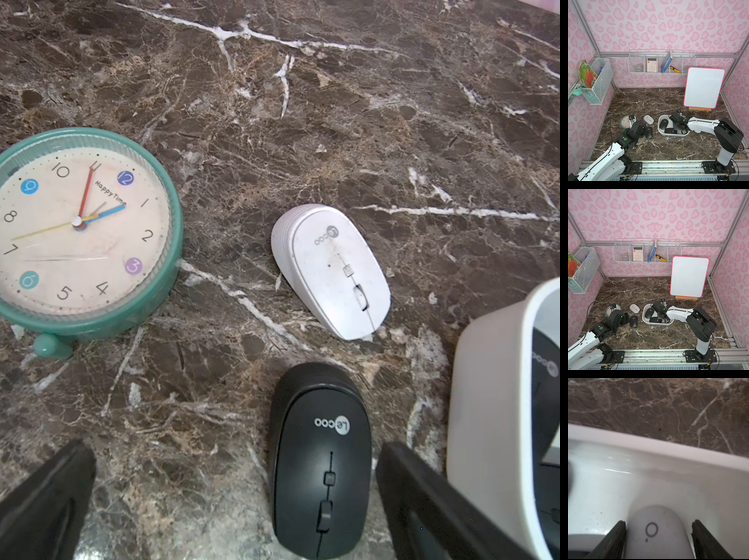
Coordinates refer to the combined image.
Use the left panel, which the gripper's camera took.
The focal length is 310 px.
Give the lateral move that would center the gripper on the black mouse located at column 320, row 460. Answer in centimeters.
Looks like 4.6 cm right.
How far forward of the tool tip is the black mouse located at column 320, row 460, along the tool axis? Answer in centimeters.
4.8 cm.
